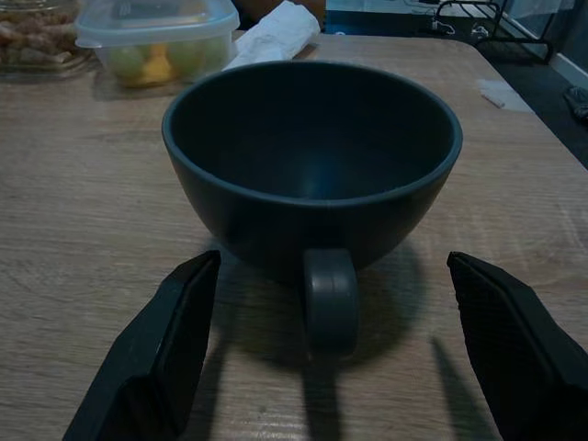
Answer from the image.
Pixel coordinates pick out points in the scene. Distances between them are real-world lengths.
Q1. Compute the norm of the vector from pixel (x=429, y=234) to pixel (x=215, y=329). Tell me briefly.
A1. As the crow flies, pixel (x=429, y=234) to pixel (x=215, y=329) is 11.1 centimeters.

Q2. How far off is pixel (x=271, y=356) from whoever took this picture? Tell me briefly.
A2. Looking through the camera, pixel (x=271, y=356) is about 13.4 centimeters away.

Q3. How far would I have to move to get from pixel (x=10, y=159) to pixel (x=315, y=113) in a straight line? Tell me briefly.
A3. The distance of pixel (x=10, y=159) from pixel (x=315, y=113) is about 19.2 centimeters.

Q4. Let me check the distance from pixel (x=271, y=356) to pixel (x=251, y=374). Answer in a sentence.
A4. Taking depth into account, pixel (x=271, y=356) and pixel (x=251, y=374) are 0.9 centimeters apart.

